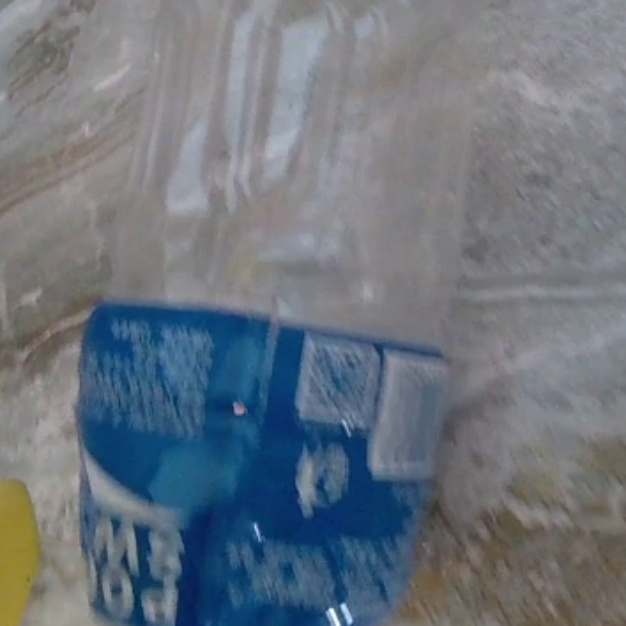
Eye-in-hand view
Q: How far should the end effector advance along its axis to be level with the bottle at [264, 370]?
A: 15 mm
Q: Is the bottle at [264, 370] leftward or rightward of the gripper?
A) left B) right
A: A
